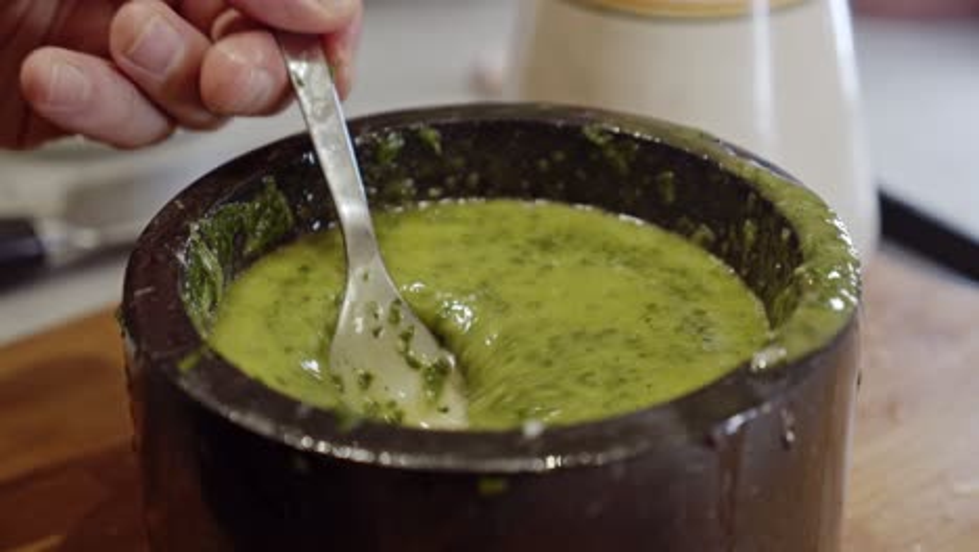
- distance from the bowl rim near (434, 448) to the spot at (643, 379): 6.1 cm
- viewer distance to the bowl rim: 36.4 cm
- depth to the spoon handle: 45.4 cm
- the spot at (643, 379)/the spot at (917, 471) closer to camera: The spot at (643, 379)
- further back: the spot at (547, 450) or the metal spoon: The metal spoon
